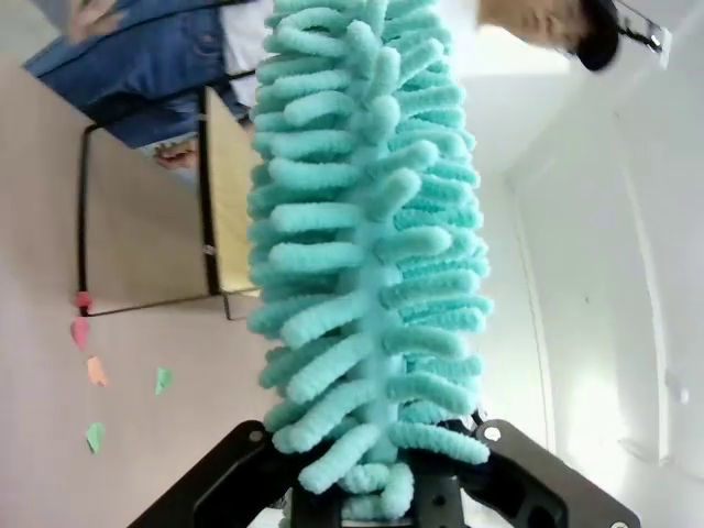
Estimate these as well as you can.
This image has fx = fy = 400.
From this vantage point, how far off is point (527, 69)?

1.76m

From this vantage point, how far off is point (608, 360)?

2.18m

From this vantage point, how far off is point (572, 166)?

2.38m

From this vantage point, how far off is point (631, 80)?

1.60m

